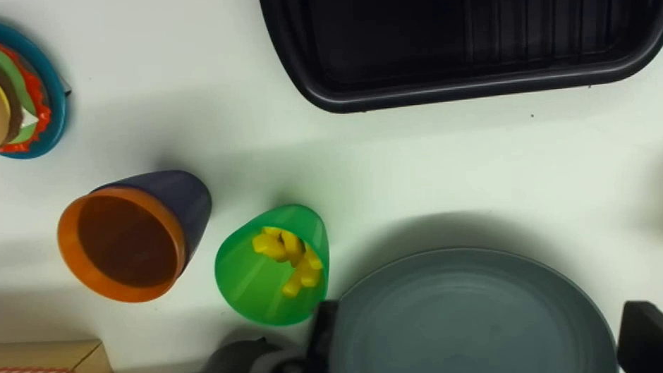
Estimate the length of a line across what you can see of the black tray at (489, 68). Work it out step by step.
Actual span ≈ 23.8 cm
Edge pixels: (278, 55), (655, 55)
Span in the image = 655 - 278 = 377 px
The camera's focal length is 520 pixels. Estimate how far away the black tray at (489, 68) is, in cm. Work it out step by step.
Distance from the camera = focal length · actual span / span in the image = 520 · 23.8 / 377 = 32.8 cm
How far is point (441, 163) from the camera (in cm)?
38.6
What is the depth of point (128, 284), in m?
0.356
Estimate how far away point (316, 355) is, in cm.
12.5
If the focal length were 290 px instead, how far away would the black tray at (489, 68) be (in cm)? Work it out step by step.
Distance from the camera = focal length · actual span / span in the image = 290 · 23.8 / 377 = 18.3 cm
